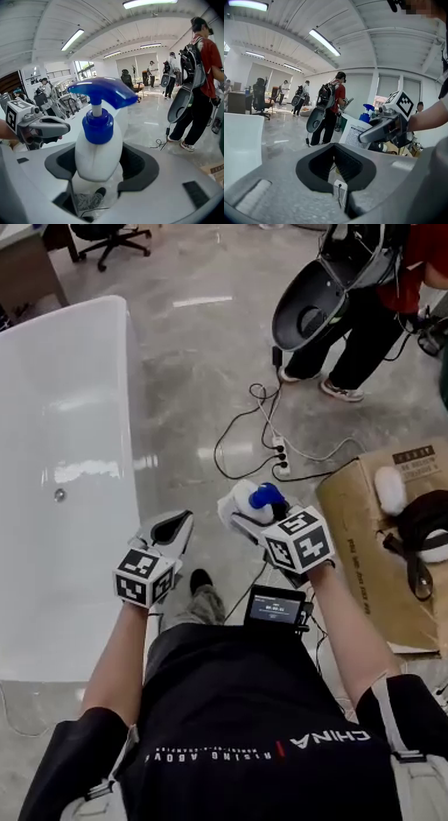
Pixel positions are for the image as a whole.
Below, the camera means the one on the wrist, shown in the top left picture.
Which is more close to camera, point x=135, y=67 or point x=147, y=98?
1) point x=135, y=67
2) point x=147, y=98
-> 2)
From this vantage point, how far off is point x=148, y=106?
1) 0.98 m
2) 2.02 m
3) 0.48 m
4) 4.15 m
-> 2)
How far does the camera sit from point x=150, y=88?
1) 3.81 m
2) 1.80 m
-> 1)
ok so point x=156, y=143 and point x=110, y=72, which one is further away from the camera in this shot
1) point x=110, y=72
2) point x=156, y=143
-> 1)
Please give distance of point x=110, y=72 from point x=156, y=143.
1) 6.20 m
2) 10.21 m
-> 1)
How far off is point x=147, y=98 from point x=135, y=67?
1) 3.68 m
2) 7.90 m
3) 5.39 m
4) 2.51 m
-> 1)
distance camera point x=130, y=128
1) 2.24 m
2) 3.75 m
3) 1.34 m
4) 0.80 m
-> 3)
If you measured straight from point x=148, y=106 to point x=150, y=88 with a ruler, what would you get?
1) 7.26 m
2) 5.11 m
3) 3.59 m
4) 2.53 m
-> 4)
